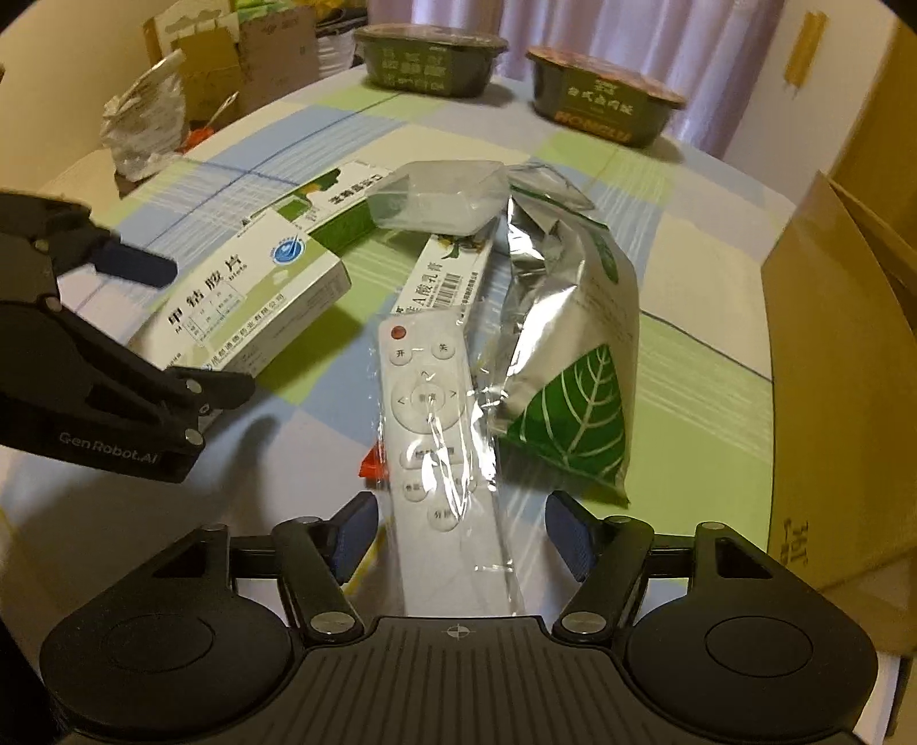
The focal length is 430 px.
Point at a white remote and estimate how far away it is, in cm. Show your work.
Pixel: (447, 539)
Edge pixels: (388, 474), (478, 461)
Span in the image = √((478 - 388)² + (474 - 461)²) = 91 px
Real span ≈ 2.9 cm
Depth = focal length · real span / span in the image = 430 · 2.9 / 91 = 13.7 cm
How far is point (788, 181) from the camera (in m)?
0.556
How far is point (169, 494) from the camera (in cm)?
17.1
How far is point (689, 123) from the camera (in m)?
1.053
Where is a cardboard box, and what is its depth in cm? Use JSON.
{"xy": [259, 290], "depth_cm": 18.8}
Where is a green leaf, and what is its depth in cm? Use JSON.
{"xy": [571, 423], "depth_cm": 18.3}
